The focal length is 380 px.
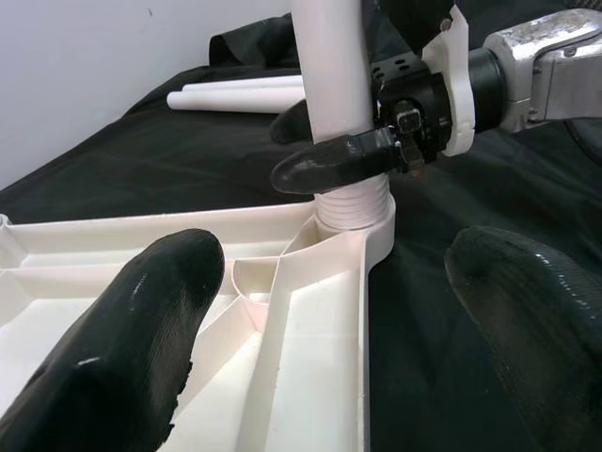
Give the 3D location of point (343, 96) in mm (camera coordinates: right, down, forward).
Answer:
(23, -73, 217)

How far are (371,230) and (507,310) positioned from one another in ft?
0.539

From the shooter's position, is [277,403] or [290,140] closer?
[277,403]

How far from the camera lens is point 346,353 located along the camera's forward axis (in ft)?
0.649

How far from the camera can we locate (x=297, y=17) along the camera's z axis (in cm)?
21.0

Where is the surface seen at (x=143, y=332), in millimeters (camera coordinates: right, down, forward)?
(-26, 18, 62)

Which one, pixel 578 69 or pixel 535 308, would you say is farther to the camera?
pixel 578 69

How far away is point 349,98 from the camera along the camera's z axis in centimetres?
21.8

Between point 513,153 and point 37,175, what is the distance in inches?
21.39

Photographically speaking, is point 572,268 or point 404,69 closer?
point 572,268

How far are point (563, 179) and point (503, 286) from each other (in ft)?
0.900

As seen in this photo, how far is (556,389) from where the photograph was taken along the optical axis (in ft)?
0.210

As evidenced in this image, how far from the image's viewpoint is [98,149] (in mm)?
529

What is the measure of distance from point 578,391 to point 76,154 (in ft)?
1.911

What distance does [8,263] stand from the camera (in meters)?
0.296

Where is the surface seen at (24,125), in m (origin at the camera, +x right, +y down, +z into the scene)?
(-0.381, -0.135, 0.521)

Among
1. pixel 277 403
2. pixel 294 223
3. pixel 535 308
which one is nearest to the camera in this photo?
pixel 535 308

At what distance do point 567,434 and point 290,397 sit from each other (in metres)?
0.142

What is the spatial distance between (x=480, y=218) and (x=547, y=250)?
0.218 metres

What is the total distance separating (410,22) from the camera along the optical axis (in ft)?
0.640

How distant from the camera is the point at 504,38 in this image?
0.217 metres

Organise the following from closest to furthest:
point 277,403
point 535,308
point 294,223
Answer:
point 535,308 < point 277,403 < point 294,223

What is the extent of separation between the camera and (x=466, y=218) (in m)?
0.279
